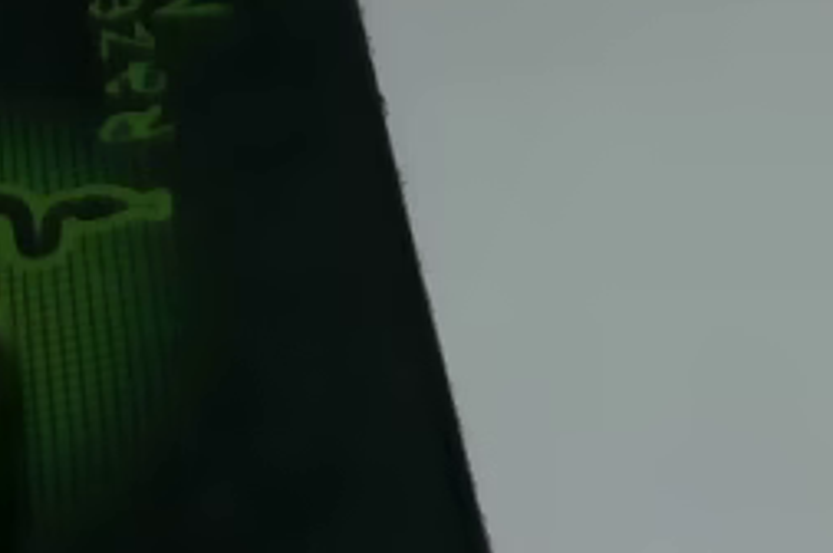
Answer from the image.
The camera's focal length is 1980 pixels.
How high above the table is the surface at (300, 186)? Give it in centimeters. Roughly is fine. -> 0cm.
